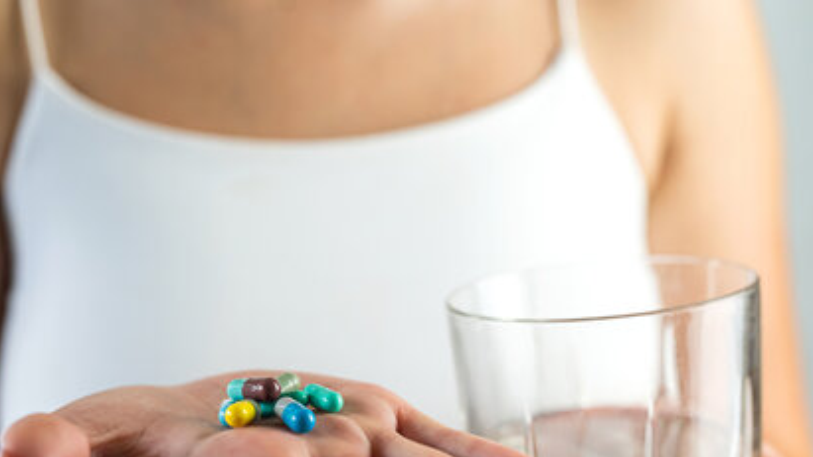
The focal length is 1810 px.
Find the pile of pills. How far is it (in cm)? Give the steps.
Position in the image: (275, 402)
Edges: (222, 402), (343, 402)
Size in pixels = 343 - 222 = 121 px
Actual size ≈ 3.3 cm
Distance from the camera = focal length × actual size / size in pixels = 1810 × 3.3 / 121 = 49.4 cm
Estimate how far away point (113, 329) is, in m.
0.662
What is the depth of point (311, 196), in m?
0.676
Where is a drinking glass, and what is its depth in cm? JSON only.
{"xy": [626, 410], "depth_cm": 51.0}
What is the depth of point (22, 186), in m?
0.677
